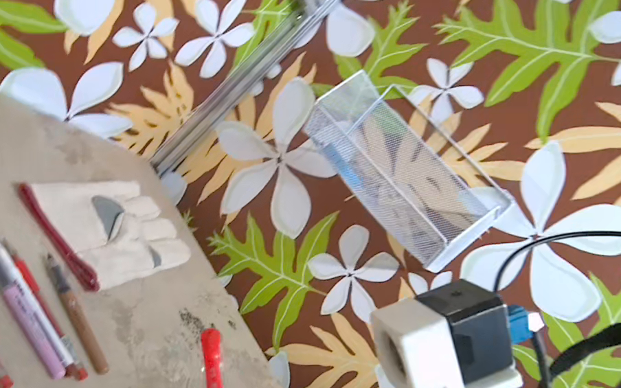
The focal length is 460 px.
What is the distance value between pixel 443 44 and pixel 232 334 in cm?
52.9

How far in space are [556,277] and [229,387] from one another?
1.539 ft

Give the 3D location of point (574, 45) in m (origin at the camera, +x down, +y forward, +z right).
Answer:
(-0.184, 0.729, 0.361)

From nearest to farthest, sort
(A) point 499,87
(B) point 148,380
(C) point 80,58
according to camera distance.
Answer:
1. (B) point 148,380
2. (C) point 80,58
3. (A) point 499,87

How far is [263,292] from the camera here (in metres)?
0.803

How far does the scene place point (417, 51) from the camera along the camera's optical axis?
2.623ft

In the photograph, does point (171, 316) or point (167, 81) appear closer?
point (171, 316)

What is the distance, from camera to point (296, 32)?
0.856 meters

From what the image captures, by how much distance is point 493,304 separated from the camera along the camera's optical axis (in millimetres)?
183

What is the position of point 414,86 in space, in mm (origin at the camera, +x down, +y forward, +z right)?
(-150, 788, 158)

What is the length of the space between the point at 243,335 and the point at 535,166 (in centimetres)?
48.0

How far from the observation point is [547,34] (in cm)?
74.4

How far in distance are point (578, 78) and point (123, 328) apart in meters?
0.677

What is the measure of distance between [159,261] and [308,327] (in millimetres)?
299

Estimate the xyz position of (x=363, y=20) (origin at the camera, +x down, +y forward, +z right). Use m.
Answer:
(-0.263, 0.842, 0.080)

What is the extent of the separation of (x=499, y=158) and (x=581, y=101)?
0.120 meters

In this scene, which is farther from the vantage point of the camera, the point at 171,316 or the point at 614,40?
the point at 614,40

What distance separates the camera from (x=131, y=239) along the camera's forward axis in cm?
54.7

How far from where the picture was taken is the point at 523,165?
2.340 ft

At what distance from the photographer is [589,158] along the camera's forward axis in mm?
690

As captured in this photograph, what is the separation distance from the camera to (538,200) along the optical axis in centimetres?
69.7

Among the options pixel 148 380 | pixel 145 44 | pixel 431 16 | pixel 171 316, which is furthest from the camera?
pixel 431 16

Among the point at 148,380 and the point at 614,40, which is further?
the point at 614,40
